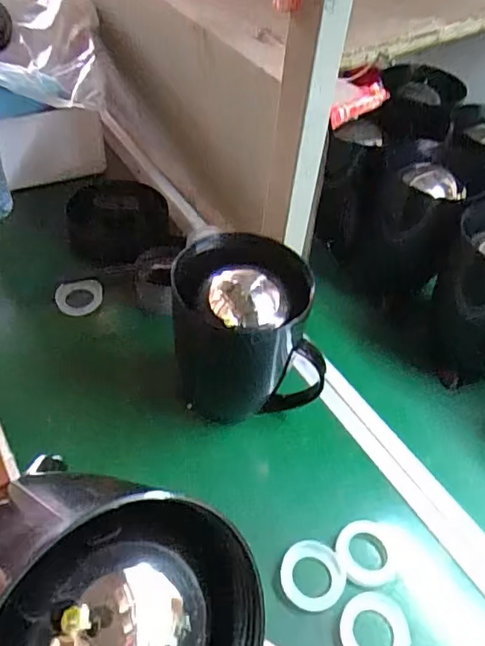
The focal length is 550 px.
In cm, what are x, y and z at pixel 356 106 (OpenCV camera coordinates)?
(10.4, -19.8, 50.0)

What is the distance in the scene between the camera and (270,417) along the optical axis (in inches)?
24.14

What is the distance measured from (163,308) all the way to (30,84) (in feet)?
1.067

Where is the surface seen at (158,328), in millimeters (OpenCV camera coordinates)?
(-109, 7, 715)

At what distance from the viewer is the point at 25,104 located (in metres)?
0.701

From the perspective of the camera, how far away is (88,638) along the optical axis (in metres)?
0.240

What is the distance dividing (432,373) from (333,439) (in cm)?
17.7

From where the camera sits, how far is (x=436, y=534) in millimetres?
553

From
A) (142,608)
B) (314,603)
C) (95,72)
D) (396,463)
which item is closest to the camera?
(142,608)

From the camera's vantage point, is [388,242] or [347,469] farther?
[388,242]

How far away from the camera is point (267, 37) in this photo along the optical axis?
0.620 m

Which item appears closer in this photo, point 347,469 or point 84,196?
point 347,469

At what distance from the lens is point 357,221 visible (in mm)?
764

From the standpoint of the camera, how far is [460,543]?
0.541 m

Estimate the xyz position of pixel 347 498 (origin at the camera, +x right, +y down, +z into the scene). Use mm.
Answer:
(113, 190, 589)

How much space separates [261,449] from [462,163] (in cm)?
49.8

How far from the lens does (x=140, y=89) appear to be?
87.2 cm

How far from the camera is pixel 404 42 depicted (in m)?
0.626

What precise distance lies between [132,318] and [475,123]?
56.1 cm

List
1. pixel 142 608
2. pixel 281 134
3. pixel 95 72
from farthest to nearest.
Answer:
pixel 281 134
pixel 95 72
pixel 142 608

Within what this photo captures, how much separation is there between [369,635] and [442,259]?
0.423 metres

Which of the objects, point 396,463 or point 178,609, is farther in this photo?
point 396,463

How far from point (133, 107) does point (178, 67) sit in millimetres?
196
